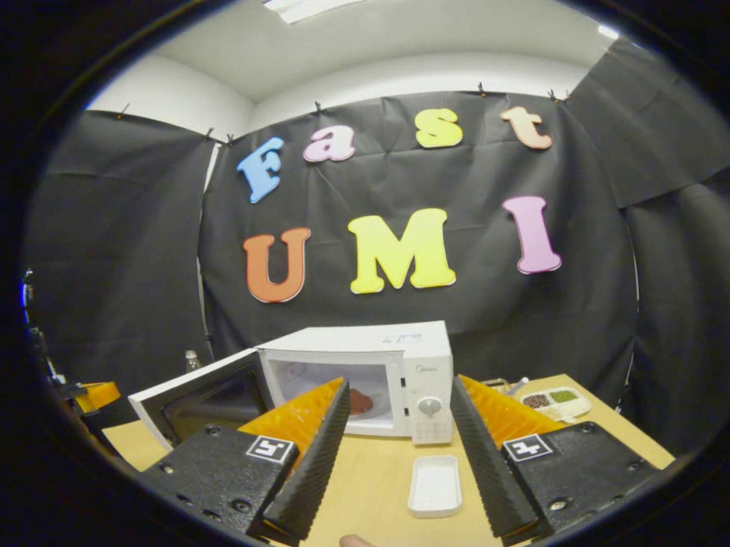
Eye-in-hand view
**What's the z-distance of pixel (285, 145) from the camera? [inches] Tell me briefly.**
I'd estimate 42.8 inches.

**Camera-wise, pixel (516, 209) or pixel (289, 301), which is closer? Tell me briefly.**
It's pixel (516, 209).

**Give me the depth of pixel (303, 156). [inches] Tell me briefly.**
41.2 inches or so.

**Looking at this photo, what's the depth of pixel (402, 252)? [inches] Tell me briefly.**
Around 36.3 inches.

**From this vantage point, how far off is pixel (405, 307)? [inches] Tell me briefly.**
35.9 inches from the camera.

**How far away does pixel (497, 224) sit from the point where this was shot? [inches] Tell me briefly.**
Its depth is about 32.2 inches.

